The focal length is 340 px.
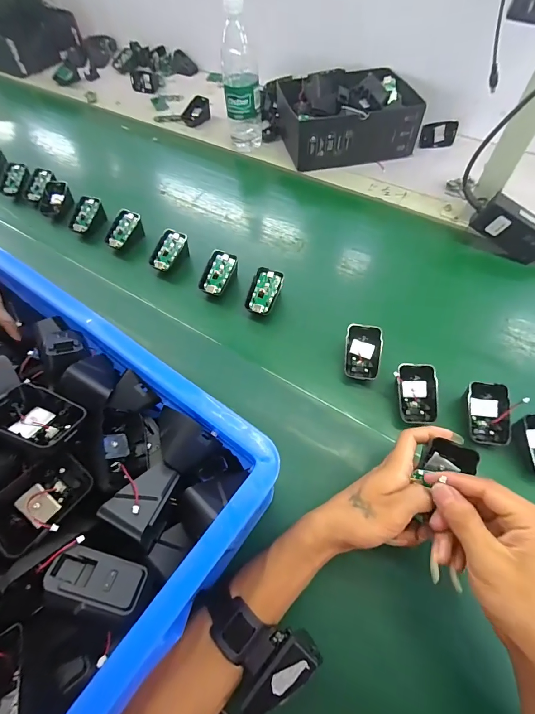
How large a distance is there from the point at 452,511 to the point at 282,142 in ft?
2.539

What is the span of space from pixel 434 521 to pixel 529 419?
194 millimetres

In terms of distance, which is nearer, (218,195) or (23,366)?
(23,366)

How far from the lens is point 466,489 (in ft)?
0.882

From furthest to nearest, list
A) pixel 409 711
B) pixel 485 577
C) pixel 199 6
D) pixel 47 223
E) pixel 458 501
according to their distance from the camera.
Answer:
pixel 199 6 → pixel 47 223 → pixel 409 711 → pixel 458 501 → pixel 485 577

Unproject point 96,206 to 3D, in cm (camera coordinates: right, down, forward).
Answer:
(-30.8, -27.0, 61.0)

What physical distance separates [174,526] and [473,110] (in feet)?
2.949

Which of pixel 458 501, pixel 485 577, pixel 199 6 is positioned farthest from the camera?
pixel 199 6

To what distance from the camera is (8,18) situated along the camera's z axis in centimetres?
92.3

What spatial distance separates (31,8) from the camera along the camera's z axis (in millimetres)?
948

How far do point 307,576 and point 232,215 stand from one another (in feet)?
1.868

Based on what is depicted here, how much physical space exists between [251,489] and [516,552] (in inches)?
7.46

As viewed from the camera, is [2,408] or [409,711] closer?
[2,408]

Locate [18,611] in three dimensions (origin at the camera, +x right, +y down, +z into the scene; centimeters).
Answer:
(-17.6, 17.9, 23.9)

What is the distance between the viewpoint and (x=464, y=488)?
0.270 m

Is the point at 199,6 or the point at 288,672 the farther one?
the point at 199,6

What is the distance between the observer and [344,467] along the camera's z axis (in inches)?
15.89

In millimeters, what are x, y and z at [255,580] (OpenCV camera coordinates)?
(-11, 191, 289)

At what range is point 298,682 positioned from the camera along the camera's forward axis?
26.6 cm

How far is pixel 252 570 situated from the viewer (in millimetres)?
295

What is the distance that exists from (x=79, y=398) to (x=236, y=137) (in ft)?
2.178

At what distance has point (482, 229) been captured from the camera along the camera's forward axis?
0.517m

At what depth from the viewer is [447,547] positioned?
0.270 meters
